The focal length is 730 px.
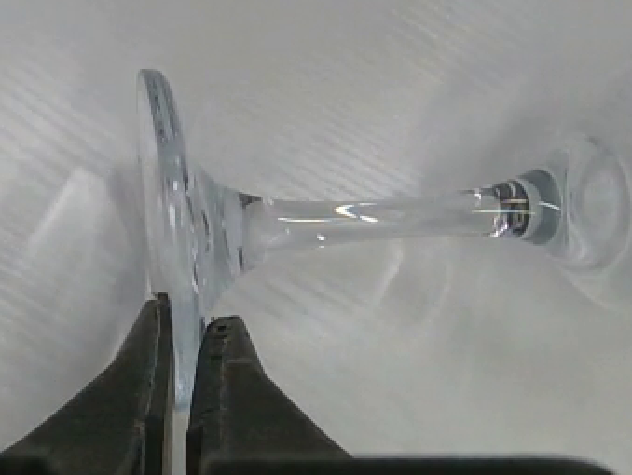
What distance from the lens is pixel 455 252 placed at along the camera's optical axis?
217 mm

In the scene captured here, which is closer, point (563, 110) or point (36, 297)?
point (36, 297)

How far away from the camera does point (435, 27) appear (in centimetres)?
22.8

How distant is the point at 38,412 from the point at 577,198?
16.4cm

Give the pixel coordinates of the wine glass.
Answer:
(384,217)

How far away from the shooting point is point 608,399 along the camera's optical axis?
0.751ft

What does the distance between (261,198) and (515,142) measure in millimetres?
87

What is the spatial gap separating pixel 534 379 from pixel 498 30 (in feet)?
0.355

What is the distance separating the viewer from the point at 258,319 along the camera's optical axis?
0.625 feet

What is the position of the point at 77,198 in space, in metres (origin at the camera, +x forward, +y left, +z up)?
(0.178, 0.060, 0.010)

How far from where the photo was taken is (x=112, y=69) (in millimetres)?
187

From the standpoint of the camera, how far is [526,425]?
0.216m

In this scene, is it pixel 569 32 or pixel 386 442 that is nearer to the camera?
pixel 386 442

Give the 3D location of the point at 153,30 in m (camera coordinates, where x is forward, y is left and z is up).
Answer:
(0.193, 0.044, 0.056)

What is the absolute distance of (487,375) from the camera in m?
0.214

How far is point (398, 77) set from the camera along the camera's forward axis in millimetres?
220

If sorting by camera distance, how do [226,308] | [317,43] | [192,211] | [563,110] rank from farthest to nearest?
[563,110] → [317,43] → [226,308] → [192,211]

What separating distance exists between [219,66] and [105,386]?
11.9cm
